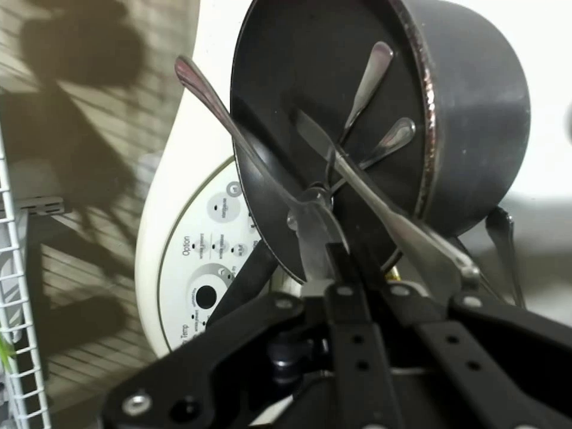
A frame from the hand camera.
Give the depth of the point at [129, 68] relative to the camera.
About 26.8 inches.

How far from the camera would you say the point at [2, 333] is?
Close to 14.7 inches.

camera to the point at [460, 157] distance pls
About 9.3 inches from the camera.

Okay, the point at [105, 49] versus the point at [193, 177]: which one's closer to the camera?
I'd say the point at [193, 177].

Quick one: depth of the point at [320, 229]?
Close to 7.1 inches.

